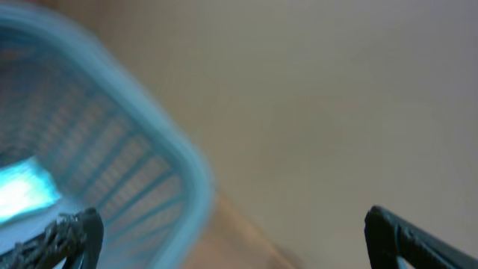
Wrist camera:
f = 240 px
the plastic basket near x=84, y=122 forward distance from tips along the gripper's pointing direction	0.22 m
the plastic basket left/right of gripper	left
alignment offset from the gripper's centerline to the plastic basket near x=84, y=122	0.20 m to the left; 0.05 m down
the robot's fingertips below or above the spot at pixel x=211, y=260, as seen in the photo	above
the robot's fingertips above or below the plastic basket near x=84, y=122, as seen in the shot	below
